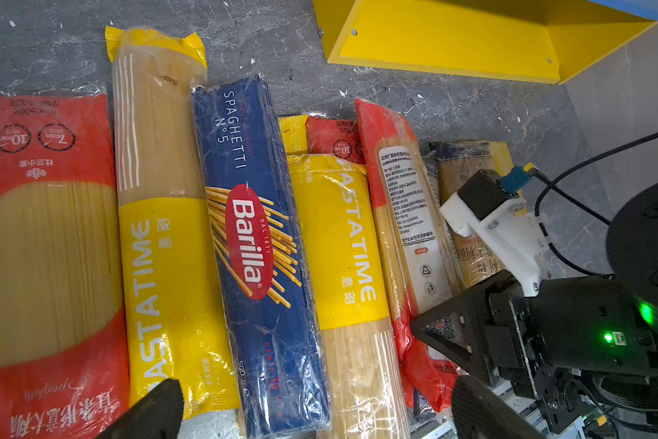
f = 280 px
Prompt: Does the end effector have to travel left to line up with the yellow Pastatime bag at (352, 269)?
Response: no

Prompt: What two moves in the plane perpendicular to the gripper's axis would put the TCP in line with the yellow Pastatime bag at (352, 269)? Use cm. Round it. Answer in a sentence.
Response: It's 3 centimeters to the right and 4 centimeters down in the gripper's frame.

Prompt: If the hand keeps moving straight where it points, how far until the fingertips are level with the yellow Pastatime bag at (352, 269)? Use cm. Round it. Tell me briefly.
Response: 14 centimeters or so.

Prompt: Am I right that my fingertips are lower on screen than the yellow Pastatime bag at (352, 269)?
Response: Yes.

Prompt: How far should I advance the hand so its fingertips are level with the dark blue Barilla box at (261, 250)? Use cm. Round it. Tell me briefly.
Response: Approx. 12 centimeters.

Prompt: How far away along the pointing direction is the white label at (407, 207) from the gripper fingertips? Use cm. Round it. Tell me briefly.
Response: 18 centimeters.

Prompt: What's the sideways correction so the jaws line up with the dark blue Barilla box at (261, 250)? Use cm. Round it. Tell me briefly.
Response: From here, 4 centimeters to the left.

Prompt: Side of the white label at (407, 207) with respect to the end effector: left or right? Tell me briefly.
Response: It's right for the white label at (407, 207).

